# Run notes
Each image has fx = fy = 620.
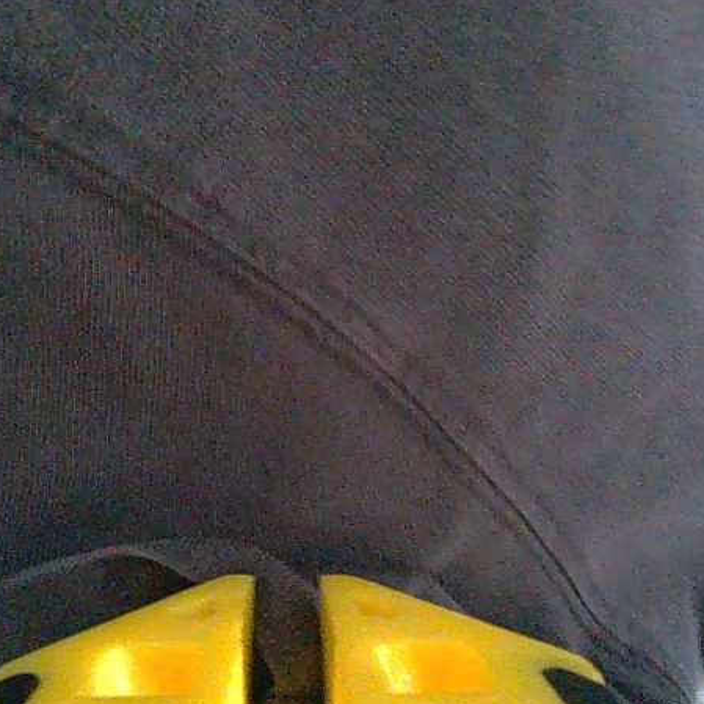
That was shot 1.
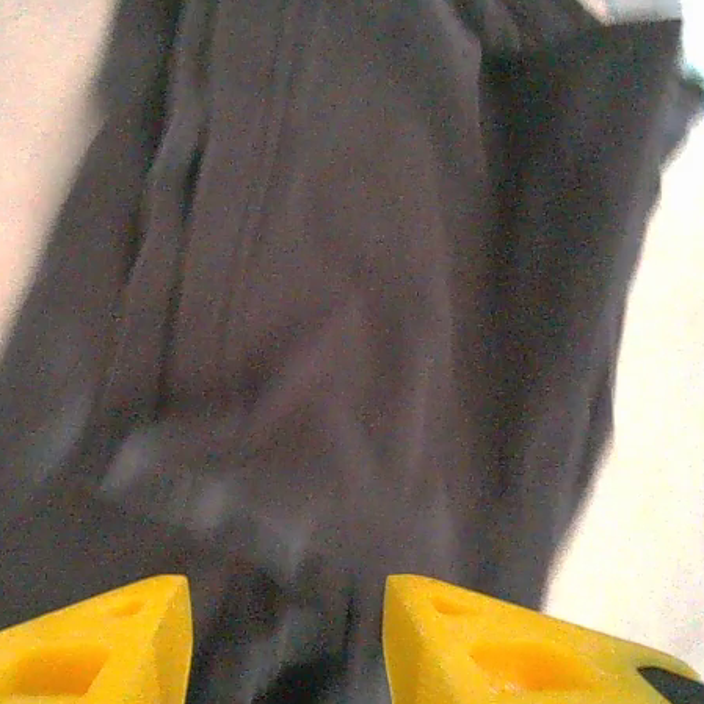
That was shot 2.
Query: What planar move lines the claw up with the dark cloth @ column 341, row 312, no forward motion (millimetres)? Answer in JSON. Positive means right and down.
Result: {"right_mm": 19, "down_mm": -1}
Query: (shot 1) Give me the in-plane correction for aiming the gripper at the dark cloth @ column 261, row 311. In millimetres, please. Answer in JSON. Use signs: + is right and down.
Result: {"right_mm": -4, "down_mm": -38}
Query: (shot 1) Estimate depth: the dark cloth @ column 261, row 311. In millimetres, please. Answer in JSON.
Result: {"result_mm": 98}
